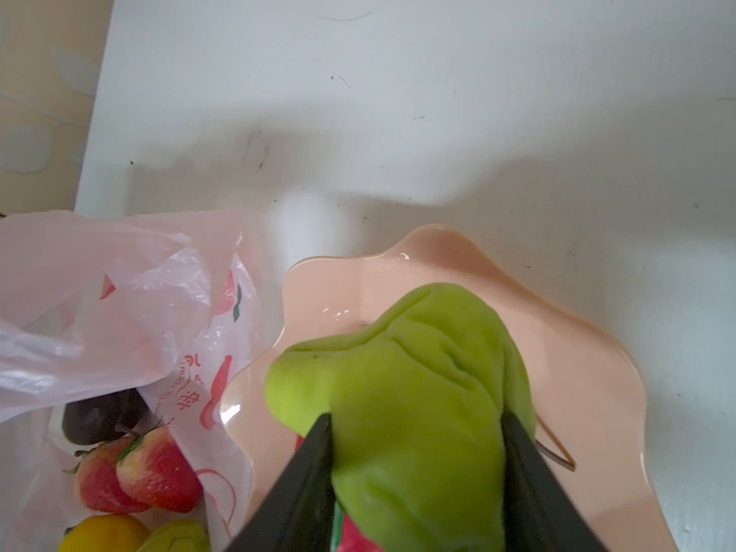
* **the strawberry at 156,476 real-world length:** 6.9 cm
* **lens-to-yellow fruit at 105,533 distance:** 28.4 cm
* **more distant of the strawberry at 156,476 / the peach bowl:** The strawberry
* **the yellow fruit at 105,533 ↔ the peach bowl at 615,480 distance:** 39.2 cm
